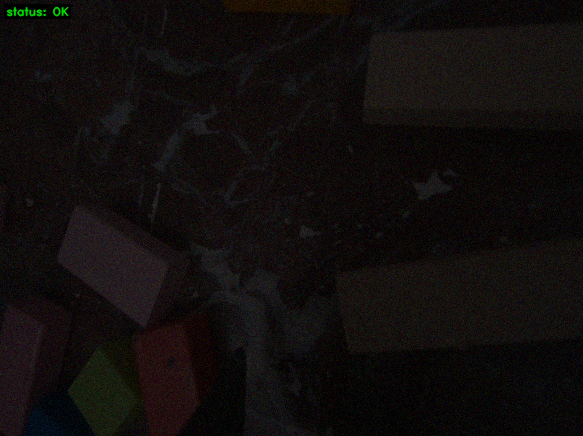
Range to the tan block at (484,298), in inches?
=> Its depth is about 2.9 in.
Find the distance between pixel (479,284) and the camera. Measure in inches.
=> It's 2.9 in away.
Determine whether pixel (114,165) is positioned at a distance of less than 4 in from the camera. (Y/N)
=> N.
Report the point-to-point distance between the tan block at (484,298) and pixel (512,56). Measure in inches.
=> My estimate is 2.7 in.
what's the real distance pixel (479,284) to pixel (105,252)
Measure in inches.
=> It comes to 5.8 in.
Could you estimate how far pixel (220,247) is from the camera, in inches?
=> Its depth is about 4.5 in.
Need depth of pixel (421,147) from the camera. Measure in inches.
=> Maybe 3.7 in.
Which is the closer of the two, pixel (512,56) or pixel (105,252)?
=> Pixel (512,56) is in front.
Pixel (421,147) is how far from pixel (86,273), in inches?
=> roughly 6.1 in
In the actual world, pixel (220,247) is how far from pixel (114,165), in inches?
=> My estimate is 3.0 in.
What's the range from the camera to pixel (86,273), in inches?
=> 4.6 in.
